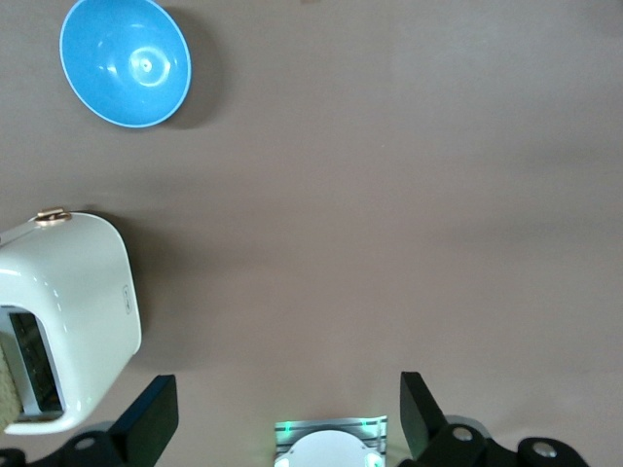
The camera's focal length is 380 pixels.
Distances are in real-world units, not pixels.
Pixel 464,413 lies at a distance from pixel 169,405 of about 64.6 cm.
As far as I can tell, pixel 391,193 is 51.2 cm from the camera.
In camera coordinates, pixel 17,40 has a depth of 43.6 cm.
